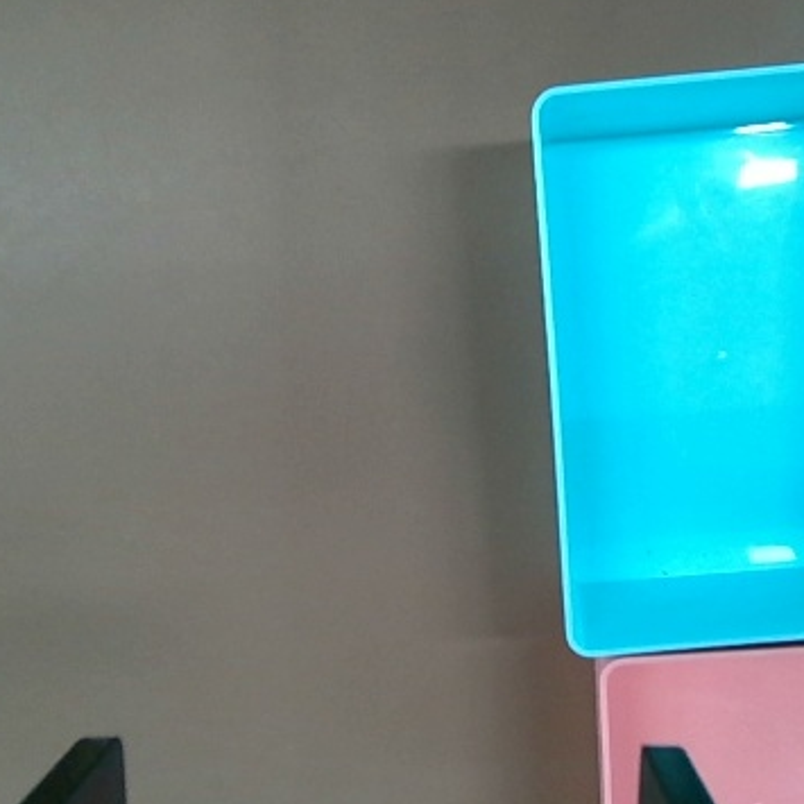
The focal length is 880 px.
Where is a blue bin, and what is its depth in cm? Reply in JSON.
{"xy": [766, 232], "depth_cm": 56.8}
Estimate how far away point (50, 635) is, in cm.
62.8
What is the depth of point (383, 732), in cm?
63.3
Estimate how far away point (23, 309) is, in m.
0.59
